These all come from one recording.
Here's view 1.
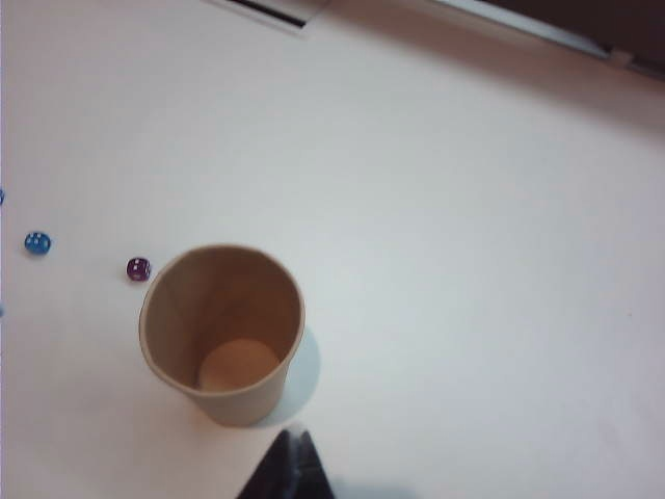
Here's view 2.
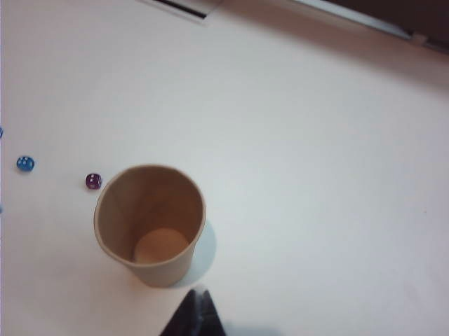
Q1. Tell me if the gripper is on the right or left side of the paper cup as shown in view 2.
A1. right

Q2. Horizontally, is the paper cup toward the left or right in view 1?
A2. left

